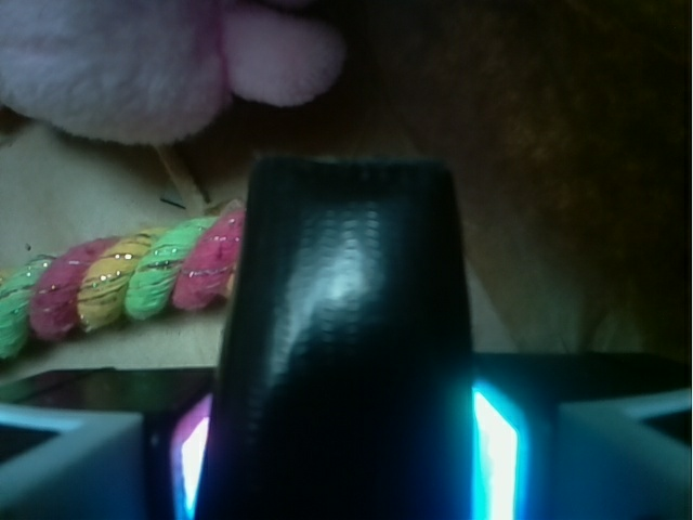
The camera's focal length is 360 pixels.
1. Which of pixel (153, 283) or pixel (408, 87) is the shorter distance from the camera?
pixel (153, 283)
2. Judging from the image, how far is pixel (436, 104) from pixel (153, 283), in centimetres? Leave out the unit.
8.0
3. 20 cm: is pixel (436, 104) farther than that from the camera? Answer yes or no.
No.
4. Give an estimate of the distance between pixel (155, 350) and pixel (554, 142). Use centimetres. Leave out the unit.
10.9
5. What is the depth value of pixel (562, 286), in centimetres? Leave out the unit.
8.2
